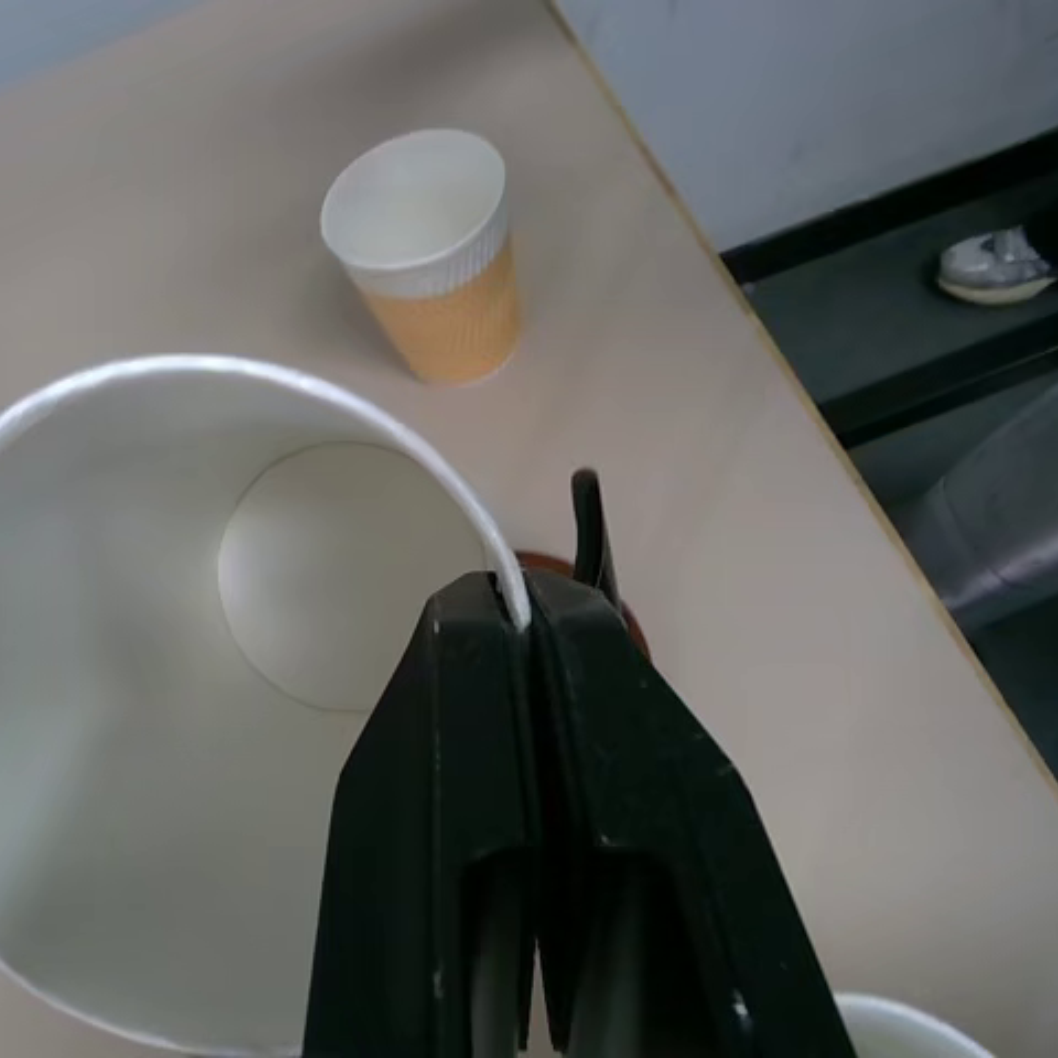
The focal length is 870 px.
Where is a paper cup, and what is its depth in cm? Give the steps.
Location: (417, 210)
Edge pixels: (406, 134), (432, 382)
Apparent span = √((432 - 406)² + (382 - 134)²) = 249 px
Actual span ≈ 9.7 cm
Depth = focal length × actual span / apparent span = 870 × 9.7 / 249 = 33.9 cm
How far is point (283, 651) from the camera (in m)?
0.162
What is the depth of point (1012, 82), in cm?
101.1
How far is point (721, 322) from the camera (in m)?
0.354
